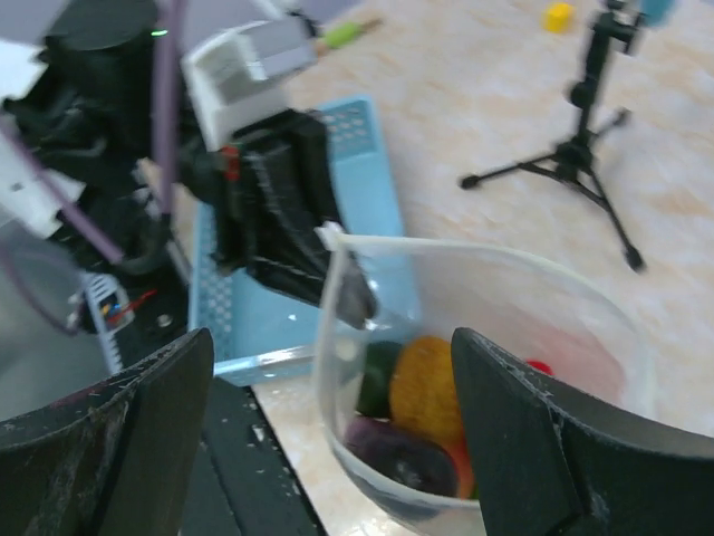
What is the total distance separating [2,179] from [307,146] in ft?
1.081

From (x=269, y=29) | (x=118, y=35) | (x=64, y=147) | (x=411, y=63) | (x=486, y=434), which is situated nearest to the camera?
(x=486, y=434)

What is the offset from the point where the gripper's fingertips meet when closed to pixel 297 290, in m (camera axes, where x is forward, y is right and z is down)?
(0.160, -0.031, -0.007)

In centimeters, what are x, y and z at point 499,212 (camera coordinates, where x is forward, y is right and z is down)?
(52.2, 15.2, -5.9)

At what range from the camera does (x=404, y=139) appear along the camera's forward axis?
0.606 metres

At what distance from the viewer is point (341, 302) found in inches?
11.13

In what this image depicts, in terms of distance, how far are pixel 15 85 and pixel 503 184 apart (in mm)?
451

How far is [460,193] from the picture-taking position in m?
0.546

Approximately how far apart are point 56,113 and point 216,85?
0.150 metres

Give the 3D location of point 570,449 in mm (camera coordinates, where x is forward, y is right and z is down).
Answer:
(75, 33, 28)

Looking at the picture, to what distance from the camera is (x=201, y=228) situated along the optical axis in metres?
0.508

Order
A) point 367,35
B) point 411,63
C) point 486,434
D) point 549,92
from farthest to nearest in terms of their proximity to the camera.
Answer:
point 367,35
point 411,63
point 549,92
point 486,434

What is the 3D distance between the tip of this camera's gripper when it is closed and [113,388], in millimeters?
68

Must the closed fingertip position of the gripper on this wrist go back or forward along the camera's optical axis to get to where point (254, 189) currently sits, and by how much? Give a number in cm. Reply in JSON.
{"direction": "forward", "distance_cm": 11.8}

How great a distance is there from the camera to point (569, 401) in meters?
0.092

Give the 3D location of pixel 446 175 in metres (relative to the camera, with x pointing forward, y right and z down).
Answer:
(0.562, 0.104, -0.106)

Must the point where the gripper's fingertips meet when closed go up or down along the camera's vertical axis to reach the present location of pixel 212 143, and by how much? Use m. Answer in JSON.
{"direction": "up", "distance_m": 0.088}

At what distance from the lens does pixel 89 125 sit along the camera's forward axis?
0.310m

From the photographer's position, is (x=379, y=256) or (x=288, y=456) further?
(x=288, y=456)

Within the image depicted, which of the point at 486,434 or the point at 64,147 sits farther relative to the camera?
the point at 64,147

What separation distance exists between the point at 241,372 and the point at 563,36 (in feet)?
1.881

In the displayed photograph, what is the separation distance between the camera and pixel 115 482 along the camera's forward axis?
0.082m

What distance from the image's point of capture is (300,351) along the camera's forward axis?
40.6 cm

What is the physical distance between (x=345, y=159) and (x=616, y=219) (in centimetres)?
31.2

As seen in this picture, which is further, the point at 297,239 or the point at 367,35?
the point at 367,35

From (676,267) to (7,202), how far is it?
622 mm

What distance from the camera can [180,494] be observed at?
0.379ft
